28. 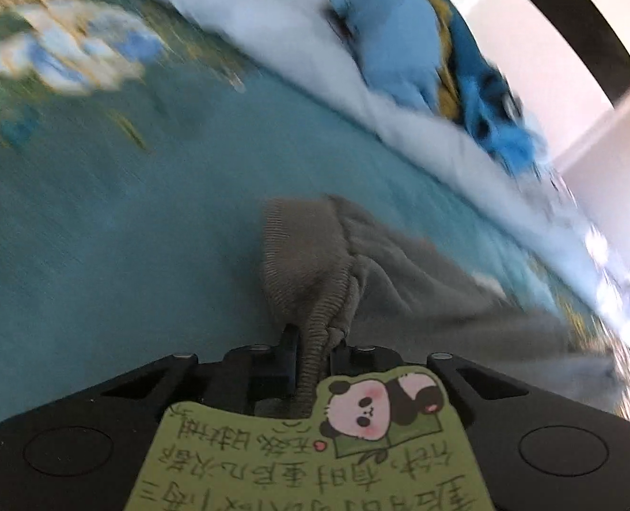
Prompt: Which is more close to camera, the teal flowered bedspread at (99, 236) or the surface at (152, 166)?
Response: teal flowered bedspread at (99, 236)

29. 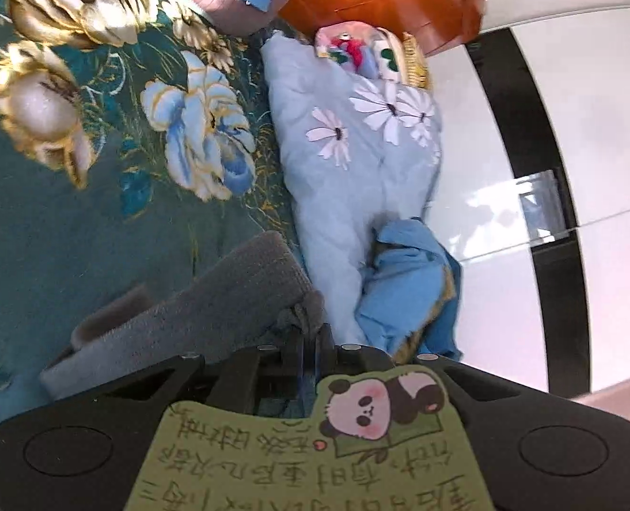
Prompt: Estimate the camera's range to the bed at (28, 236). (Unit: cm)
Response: 17.4

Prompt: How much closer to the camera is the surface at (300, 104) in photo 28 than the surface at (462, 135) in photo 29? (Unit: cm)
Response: 118.6

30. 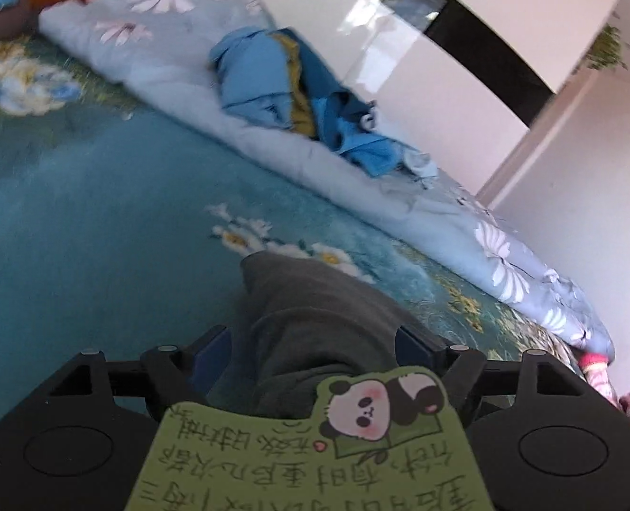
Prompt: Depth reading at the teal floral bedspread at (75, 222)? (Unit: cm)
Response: 26.2

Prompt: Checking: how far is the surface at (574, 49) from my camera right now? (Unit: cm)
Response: 139.9

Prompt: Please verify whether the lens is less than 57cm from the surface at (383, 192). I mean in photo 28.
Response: Yep.

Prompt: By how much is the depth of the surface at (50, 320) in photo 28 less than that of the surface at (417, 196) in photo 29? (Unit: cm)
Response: 100.4

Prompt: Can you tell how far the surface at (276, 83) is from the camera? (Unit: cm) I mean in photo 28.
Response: 38.0

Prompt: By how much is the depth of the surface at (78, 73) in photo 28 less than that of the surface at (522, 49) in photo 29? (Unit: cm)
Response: 112.7

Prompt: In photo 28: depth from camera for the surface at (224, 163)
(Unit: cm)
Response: 26.2

